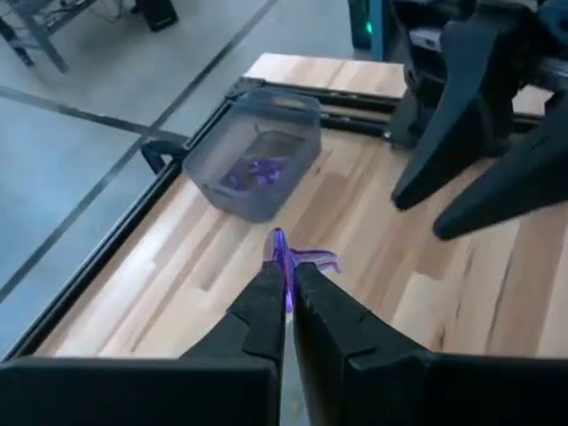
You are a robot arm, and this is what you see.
- If you measured from the camera, how much farther would the grey tray @ column 257, row 165 be than the point at column 447, row 129?
1) 32.3 centimeters
2) 47.4 centimeters
- 2)
- If you measured from the camera, how much farther would the point at column 238, row 267 be than the point at column 531, row 304?
1) 10.6 centimeters
2) 7.1 centimeters
- 1)
- If you measured from the camera, how much farther would the point at column 133, row 207 be than the point at column 323, row 364?
1) 35.5 centimeters
2) 55.7 centimeters
- 2)
- What's the camera's distance to the point at column 208, row 30?
1) 290.8 centimeters
2) 1817.6 centimeters
3) 535.6 centimeters
4) 986.7 centimeters
- 1)
